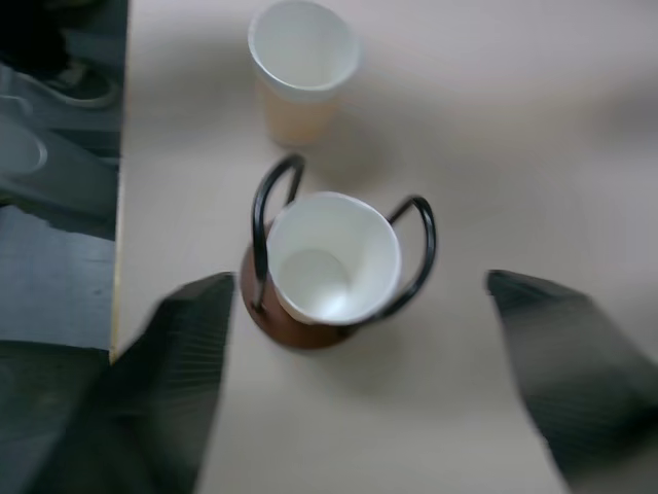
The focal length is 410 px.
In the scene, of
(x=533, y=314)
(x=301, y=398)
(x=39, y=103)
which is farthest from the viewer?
(x=39, y=103)

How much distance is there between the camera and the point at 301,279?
29.2cm

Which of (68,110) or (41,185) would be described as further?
(68,110)

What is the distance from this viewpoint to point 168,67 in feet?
1.084

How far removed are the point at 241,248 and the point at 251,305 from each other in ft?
0.146

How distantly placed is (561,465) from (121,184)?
31.1 cm

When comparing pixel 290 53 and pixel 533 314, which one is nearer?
pixel 533 314

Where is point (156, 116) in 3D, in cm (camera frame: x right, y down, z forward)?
(-13.1, -10.3, 31.8)

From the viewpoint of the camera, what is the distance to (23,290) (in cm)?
96.4

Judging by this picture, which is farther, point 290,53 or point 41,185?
point 41,185

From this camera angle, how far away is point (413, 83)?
368 mm

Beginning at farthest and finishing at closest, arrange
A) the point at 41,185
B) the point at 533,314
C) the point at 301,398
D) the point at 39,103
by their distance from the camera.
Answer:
the point at 39,103 > the point at 41,185 > the point at 301,398 > the point at 533,314

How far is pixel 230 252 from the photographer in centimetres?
30.1

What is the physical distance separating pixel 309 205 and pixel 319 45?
138 mm

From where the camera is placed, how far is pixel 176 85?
1.074ft

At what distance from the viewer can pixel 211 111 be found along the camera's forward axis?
32.7 centimetres

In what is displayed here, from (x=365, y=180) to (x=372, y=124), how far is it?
0.054 metres

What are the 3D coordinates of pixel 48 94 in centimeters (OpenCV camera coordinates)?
(-70.6, -39.5, 103.2)

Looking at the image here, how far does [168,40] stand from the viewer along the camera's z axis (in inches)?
13.26

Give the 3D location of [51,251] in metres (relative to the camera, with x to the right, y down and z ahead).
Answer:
(-0.676, 0.010, 1.001)

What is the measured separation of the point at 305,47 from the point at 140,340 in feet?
0.909

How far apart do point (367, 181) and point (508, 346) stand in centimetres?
25.4

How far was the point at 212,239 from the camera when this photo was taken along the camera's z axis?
30.1 centimetres
